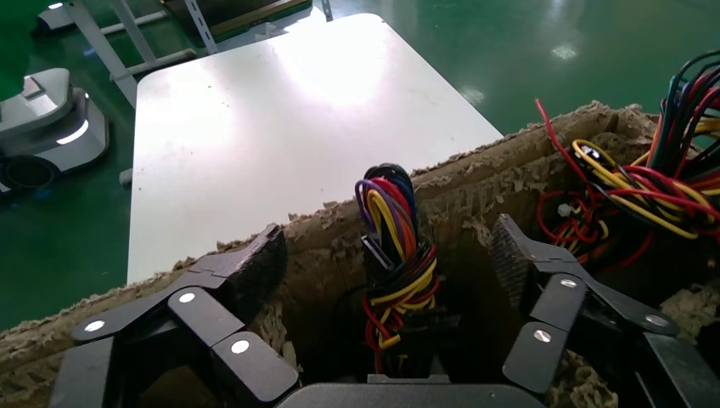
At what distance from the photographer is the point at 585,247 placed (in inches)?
7.13

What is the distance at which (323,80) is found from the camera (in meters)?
0.75

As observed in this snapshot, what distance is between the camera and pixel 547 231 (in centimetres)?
19.4

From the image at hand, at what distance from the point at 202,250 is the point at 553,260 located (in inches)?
19.21

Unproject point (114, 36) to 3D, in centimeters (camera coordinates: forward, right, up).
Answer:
(259.6, -176.4, 121.1)

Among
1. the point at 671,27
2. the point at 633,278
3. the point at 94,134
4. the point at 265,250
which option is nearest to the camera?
the point at 265,250

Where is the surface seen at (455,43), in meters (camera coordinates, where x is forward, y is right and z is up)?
(2.053, 0.514, 0.914)

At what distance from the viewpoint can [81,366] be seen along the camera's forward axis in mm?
77

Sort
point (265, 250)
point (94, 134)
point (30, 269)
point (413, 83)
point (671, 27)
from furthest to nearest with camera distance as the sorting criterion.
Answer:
point (671, 27)
point (94, 134)
point (30, 269)
point (413, 83)
point (265, 250)

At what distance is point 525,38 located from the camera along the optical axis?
6.531 ft

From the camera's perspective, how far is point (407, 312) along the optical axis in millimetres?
153

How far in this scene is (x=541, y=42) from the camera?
6.388 ft

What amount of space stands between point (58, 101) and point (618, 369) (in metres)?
1.96

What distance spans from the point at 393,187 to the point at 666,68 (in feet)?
7.13

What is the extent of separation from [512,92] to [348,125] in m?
1.36

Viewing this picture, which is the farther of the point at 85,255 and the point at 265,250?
the point at 85,255

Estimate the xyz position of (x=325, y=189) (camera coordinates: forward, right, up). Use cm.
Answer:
(55.7, -5.6, 2.7)

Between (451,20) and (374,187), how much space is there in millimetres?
2427

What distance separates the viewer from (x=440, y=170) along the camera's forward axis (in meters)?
0.17

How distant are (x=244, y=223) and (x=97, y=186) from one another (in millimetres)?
1462

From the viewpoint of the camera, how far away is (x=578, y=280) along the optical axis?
10.6cm

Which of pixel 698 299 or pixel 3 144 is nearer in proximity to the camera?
pixel 698 299

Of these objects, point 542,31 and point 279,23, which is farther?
point 542,31
